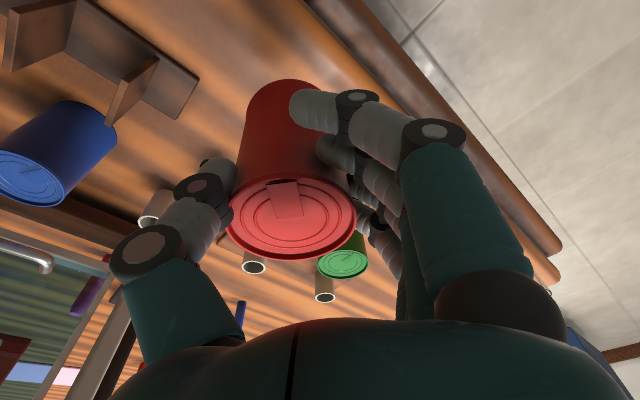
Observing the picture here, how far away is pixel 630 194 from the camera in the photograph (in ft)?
4.872

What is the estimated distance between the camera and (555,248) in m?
0.601

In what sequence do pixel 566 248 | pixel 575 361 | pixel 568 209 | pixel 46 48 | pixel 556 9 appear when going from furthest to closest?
1. pixel 566 248
2. pixel 568 209
3. pixel 556 9
4. pixel 46 48
5. pixel 575 361

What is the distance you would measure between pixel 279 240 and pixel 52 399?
1675 millimetres

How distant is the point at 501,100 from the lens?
1108 mm

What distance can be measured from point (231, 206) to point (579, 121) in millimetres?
1596

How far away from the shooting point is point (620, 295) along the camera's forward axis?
227.0cm

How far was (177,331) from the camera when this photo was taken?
0.236ft

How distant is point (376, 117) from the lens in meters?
0.089

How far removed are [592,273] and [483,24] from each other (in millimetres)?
2143

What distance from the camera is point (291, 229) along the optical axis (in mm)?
149

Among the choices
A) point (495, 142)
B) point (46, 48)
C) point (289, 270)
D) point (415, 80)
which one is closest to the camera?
point (46, 48)

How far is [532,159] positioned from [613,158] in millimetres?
394

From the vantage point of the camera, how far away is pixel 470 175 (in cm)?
6.5

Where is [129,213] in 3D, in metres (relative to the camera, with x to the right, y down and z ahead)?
(-0.293, 0.021, 0.425)

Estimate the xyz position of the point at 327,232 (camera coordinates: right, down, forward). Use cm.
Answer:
(0.4, 1.8, 15.4)

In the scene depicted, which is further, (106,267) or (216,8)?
(106,267)

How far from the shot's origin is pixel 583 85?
3.528 feet

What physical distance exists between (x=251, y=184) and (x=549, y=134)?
1.544 meters

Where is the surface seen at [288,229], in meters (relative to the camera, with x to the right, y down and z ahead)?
(-0.017, 0.016, 0.149)

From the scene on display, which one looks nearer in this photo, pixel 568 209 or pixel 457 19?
pixel 457 19

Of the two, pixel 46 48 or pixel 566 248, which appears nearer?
pixel 46 48

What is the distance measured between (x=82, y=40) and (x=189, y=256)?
0.939 feet
